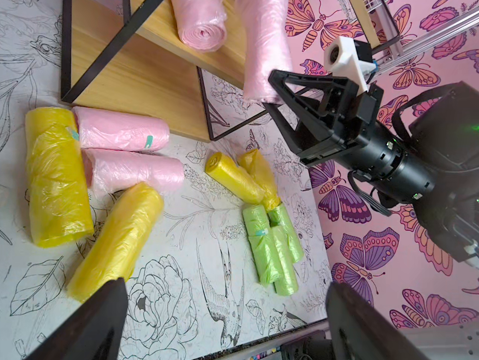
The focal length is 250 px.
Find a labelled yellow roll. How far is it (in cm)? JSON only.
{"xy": [231, 176], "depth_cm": 50.9}
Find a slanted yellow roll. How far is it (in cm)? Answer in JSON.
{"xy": [252, 160], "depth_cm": 58.6}
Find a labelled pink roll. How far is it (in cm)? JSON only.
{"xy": [111, 130], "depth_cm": 33.6}
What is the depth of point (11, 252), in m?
0.252
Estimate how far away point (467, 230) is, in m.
0.252
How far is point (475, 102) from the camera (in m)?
0.221
